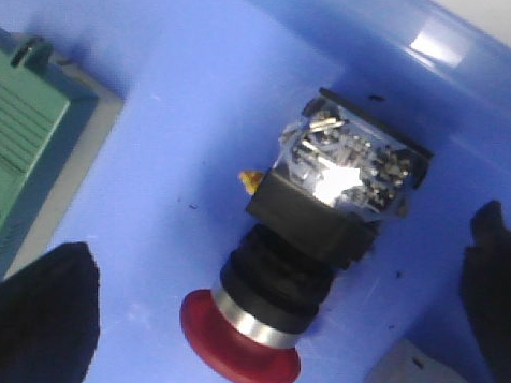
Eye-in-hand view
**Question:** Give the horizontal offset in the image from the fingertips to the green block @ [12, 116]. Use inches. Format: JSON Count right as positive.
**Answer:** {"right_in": -2.7}

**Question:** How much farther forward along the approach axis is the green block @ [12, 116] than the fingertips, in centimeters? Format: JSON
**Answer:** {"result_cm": 4.0}

